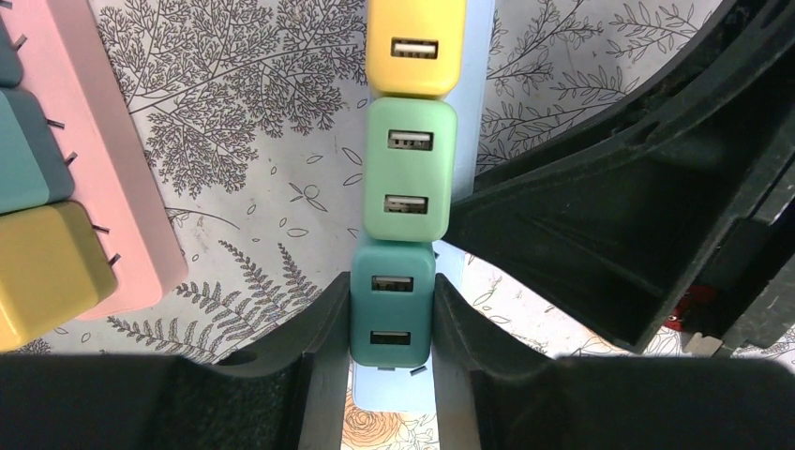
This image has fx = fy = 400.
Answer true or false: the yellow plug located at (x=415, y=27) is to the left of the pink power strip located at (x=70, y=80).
false
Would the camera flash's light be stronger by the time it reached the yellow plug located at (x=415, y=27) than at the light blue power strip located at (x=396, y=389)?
yes
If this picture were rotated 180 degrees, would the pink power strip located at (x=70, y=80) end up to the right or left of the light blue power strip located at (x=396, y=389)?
right
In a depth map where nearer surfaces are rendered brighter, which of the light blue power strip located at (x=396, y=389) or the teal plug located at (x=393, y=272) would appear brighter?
the teal plug
